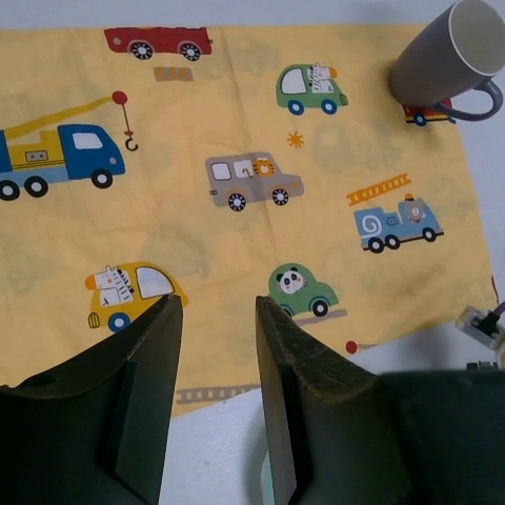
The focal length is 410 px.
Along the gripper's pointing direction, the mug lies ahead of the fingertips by 0.328 meters.
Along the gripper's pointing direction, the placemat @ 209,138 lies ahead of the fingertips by 0.266 meters.
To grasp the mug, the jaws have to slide right.
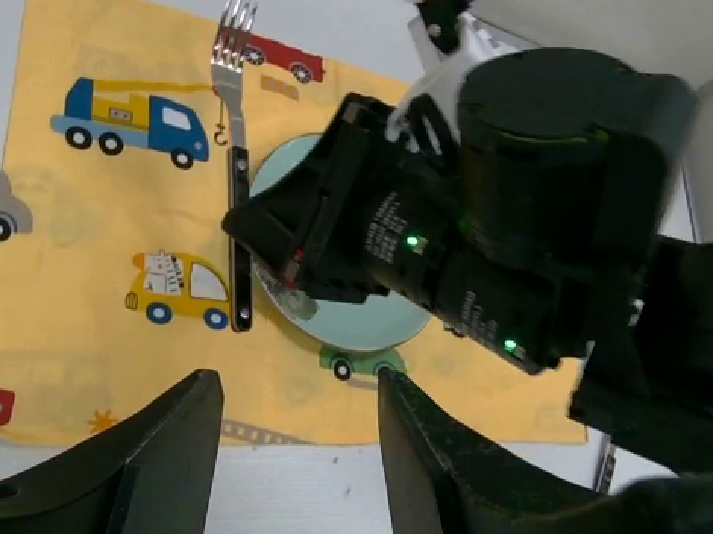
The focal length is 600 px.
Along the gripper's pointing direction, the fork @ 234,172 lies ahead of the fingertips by 0.318 meters.
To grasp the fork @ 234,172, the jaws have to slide left.
